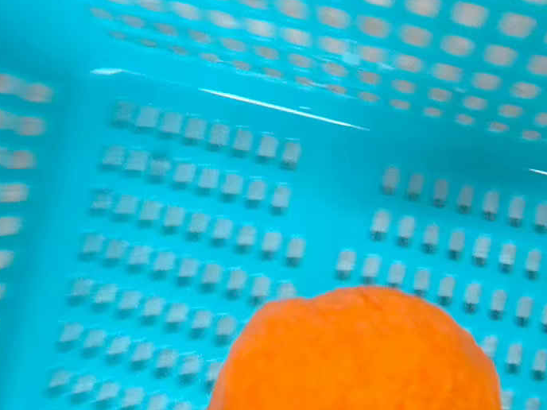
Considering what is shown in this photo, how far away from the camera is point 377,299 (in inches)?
3.39

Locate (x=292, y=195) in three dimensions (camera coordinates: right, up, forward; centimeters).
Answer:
(0.8, 0.4, 19.5)

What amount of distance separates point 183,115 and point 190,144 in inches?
0.40

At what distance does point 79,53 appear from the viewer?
7.61 inches

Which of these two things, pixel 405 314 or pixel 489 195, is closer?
pixel 405 314

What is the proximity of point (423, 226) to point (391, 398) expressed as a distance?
11.6cm

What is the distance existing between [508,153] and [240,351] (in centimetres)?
12.5

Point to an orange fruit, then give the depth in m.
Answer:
(351, 379), 0.079 m

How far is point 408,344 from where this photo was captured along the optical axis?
0.080 metres

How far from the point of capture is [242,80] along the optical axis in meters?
0.188

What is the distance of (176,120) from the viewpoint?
0.201m

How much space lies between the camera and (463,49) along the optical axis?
0.125 meters

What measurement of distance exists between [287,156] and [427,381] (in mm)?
125

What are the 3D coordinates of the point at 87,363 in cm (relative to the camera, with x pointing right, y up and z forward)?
(-6.3, -5.1, 21.1)

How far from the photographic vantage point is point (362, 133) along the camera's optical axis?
18.8cm

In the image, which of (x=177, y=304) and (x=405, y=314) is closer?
(x=405, y=314)

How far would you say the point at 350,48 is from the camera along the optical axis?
14.3 centimetres

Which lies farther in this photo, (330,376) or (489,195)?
(489,195)
